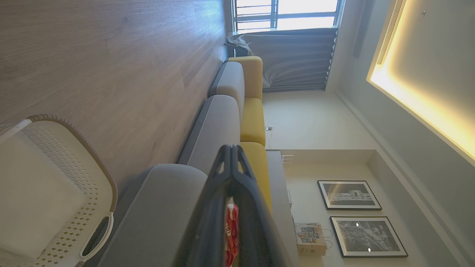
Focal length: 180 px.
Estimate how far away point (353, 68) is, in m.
3.69
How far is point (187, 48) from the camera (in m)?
1.40
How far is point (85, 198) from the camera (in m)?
0.43
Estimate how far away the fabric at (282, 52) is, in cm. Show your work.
Real size ≈ 123.7 cm
Edge pixels: (282, 31), (284, 90)
Apparent size = √((284 - 282)² + (90 - 31)²) = 59 px
Distance from the camera = focal length · real size / apparent size = 180 · 123.7 / 59 = 377.4 cm
